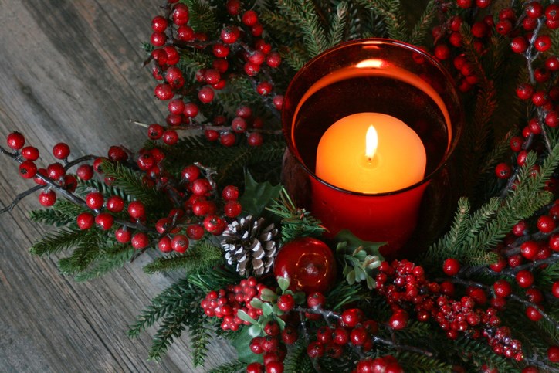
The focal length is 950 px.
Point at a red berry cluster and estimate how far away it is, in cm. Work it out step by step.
Location: (133, 213)
Opposite edges: (13, 155), (233, 218)
Size in the image = √((233 − 13)² + (218 − 155)²) = 229 px
Real size ≈ 15.3 cm
Depth = focal length × real size / size in the image = 950 × 15.3 / 229 = 63.5 cm
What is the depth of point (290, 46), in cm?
72.8
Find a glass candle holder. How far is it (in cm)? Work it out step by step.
Location: (381, 94)
Opposite edges: (365, 239), (377, 38)
Size in the image = √((377 − 365)² + (239 − 38)²) = 201 px
Real size ≈ 13.8 cm
Depth = focal length × real size / size in the image = 950 × 13.8 / 201 = 65.2 cm
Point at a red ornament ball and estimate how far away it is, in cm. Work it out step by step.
Location: (306, 265)
Opposite edges: (278, 252), (335, 277)
Size in the image = √((335 − 278)² + (277 − 252)²) = 62 px
Real size ≈ 4.1 cm
Depth = focal length × real size / size in the image = 950 × 4.1 / 62 = 62.8 cm
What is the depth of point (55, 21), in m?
0.795
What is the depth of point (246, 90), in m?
0.724
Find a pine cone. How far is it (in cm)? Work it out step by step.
Location: (250, 245)
Opposite edges: (240, 218), (262, 274)
Size in the image = √((262 − 240)² + (274 − 218)²) = 60 px
Real size ≈ 4.1 cm
Depth = focal length × real size / size in the image = 950 × 4.1 / 60 = 64.9 cm
